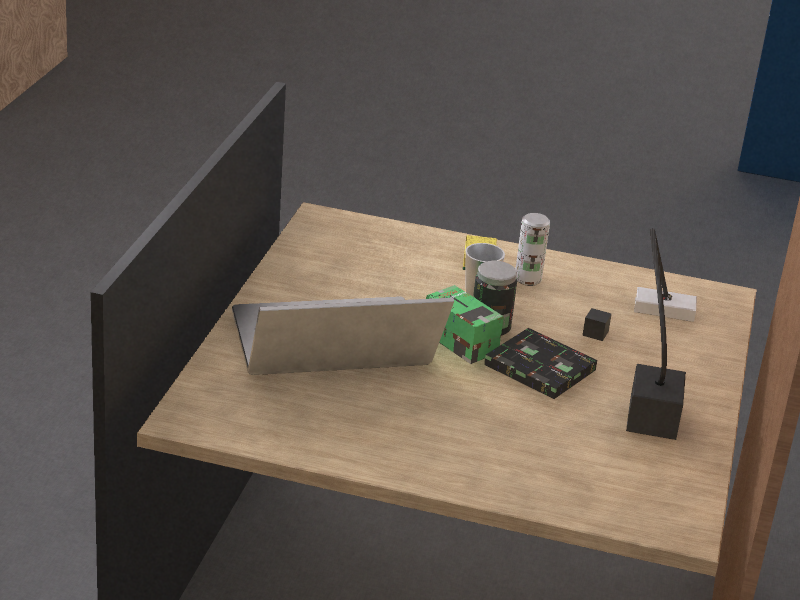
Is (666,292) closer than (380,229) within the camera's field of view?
Yes

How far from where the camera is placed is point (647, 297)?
3009mm

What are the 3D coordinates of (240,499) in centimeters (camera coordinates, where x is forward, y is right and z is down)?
(345.3, -34.4, 43.0)

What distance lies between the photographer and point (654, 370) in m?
2.702

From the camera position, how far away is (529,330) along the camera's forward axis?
2.881m

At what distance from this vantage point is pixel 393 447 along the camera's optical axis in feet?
8.461

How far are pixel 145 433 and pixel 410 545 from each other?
3.152 feet

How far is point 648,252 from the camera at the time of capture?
15.005 feet

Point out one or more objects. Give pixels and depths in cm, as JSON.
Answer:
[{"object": "laptop", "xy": [340, 333], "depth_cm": 265.8}, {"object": "can", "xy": [532, 249], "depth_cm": 302.2}]

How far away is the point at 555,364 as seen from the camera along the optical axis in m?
2.790

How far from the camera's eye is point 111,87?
5272 millimetres

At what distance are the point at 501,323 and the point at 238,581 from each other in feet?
2.737

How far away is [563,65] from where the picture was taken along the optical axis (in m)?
5.750

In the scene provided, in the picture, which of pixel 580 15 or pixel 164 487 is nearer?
pixel 164 487

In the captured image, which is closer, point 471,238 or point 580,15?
point 471,238

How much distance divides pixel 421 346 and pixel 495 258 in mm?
322

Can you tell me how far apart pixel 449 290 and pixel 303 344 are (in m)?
0.335

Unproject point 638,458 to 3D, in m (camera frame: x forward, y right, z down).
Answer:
(2.606, 0.388, 0.258)
